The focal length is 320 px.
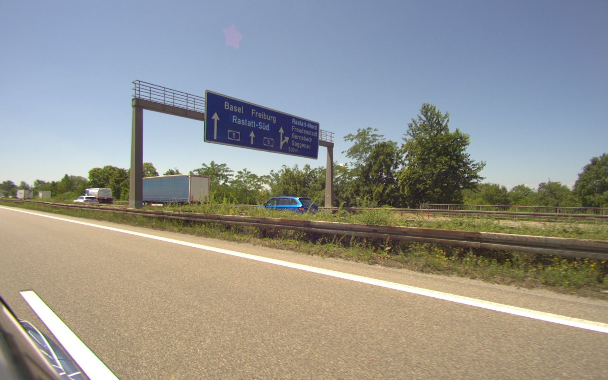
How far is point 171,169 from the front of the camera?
205 feet

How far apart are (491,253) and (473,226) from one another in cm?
77

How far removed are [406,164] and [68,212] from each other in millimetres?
28233

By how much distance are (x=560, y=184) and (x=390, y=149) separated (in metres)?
65.7

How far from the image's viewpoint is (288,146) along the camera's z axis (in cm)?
2776

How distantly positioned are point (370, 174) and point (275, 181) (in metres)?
13.3

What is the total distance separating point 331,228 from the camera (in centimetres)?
801

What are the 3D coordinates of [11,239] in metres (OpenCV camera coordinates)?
(-9.41, 1.61, 10.34)

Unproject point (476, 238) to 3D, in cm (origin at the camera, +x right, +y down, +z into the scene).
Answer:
(336, 92, 600)

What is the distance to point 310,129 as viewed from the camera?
98.3ft

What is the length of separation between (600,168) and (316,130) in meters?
65.9

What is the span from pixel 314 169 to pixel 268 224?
88.7 feet

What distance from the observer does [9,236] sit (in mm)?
11285

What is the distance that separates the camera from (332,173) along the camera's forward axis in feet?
107

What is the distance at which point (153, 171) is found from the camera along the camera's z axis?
2984 inches

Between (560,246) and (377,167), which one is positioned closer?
(560,246)

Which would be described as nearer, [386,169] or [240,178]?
[386,169]

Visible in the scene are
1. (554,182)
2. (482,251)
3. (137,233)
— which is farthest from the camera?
(554,182)

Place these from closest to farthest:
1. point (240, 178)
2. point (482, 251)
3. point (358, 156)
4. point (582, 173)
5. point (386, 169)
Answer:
point (482, 251) < point (386, 169) < point (358, 156) < point (240, 178) < point (582, 173)

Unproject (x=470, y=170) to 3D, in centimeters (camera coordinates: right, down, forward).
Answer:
(1436, -154, 2658)

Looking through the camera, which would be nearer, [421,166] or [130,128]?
[130,128]

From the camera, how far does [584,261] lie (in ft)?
17.5

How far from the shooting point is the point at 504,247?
5.64 m
